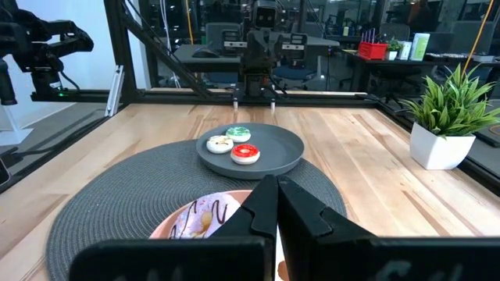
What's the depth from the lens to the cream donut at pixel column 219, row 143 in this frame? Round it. 18 in
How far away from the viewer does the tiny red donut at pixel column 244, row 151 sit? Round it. 17 in
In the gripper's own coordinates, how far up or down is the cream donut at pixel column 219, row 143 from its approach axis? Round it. down by 4 in
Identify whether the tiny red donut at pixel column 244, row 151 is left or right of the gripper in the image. left
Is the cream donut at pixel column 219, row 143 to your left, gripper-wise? yes
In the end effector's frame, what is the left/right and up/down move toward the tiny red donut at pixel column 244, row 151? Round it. left by 1 in and down by 4 in
